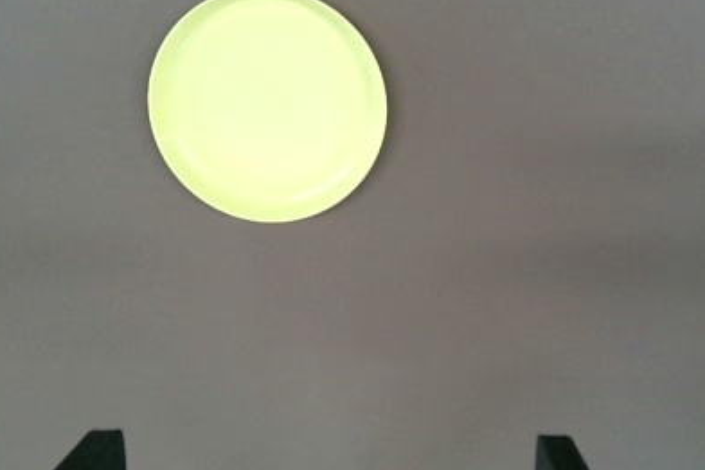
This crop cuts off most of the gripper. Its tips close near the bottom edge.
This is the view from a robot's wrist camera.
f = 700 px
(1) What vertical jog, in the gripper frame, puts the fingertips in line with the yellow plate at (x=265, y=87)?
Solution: Up by 10.2 cm
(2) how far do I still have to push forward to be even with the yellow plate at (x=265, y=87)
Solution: Approximately 39.8 cm
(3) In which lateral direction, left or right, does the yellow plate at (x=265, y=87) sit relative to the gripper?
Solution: Left
